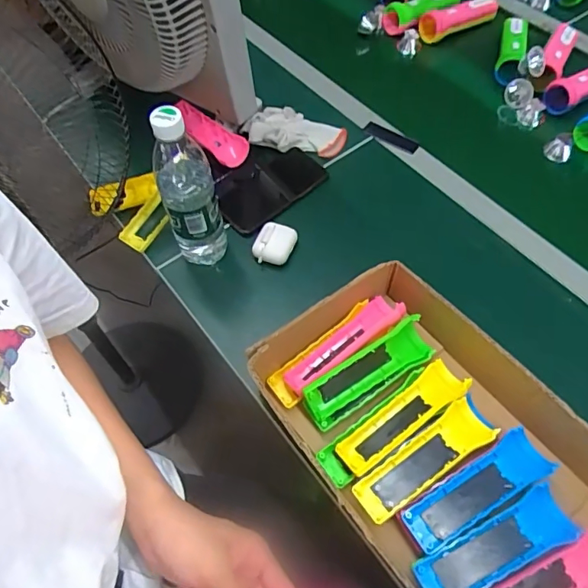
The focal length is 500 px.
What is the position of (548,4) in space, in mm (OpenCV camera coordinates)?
(533, -607, 1045)

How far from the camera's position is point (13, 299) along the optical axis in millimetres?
318

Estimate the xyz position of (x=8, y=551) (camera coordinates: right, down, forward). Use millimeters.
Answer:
(-171, 154, 299)

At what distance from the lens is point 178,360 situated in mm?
1471

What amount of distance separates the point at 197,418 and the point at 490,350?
3.178ft

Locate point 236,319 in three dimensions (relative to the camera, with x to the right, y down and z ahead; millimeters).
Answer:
(-76, 34, 661)

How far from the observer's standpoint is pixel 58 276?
0.422m

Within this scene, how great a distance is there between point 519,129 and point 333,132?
34.0 cm

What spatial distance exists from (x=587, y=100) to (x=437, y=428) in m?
0.648

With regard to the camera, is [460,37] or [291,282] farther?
[460,37]

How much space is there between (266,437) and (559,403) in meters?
0.932

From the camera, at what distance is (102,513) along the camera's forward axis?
15.86 inches

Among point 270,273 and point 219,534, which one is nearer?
point 219,534

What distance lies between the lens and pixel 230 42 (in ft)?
2.206

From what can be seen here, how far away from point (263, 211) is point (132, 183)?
0.663ft

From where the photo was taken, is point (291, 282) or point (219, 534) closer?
point (219, 534)

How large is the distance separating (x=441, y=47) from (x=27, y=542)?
3.341ft

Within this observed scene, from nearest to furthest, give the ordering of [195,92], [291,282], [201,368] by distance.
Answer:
[291,282] → [195,92] → [201,368]

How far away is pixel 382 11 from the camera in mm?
1006

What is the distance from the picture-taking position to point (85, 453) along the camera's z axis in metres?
0.385

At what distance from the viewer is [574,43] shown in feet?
3.042

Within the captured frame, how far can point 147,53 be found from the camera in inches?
28.39

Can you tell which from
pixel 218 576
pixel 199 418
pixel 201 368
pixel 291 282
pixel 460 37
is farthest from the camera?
pixel 201 368
